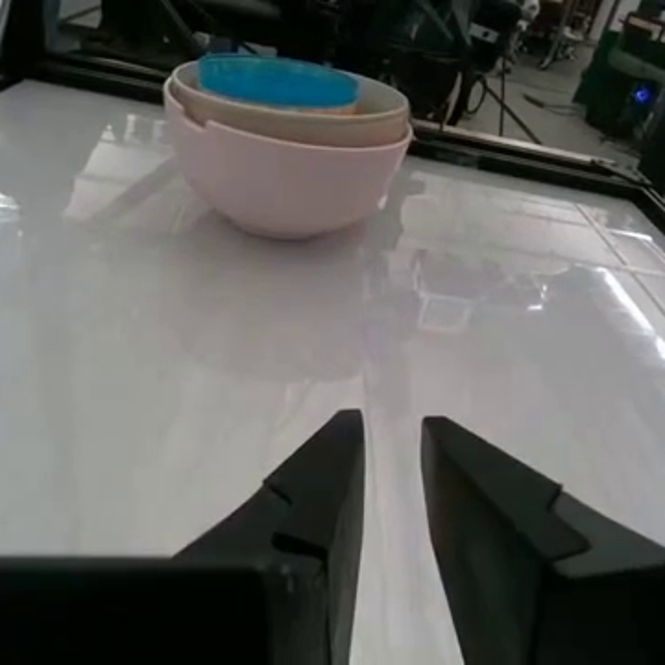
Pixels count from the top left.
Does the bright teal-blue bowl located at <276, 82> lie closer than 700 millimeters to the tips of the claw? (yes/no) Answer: yes
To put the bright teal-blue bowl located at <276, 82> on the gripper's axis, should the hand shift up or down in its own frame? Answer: up
